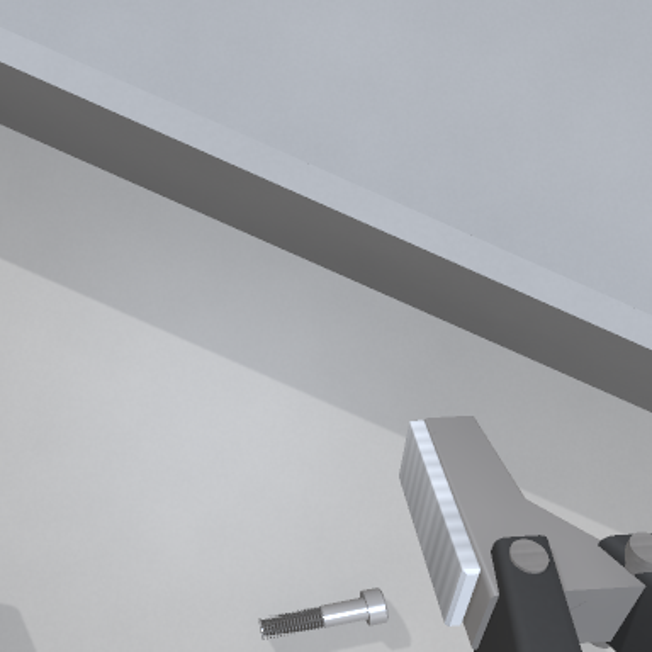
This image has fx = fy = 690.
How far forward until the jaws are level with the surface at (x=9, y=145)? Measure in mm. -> 58 mm along the approach axis.
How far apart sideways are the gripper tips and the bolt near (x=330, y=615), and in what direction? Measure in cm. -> Close to 3.5 cm right.
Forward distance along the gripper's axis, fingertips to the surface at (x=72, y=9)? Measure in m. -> 0.074 m in the pointing direction.
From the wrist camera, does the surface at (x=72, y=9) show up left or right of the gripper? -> Left, no doubt.
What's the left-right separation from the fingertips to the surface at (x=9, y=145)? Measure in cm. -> That's 2.4 cm left.
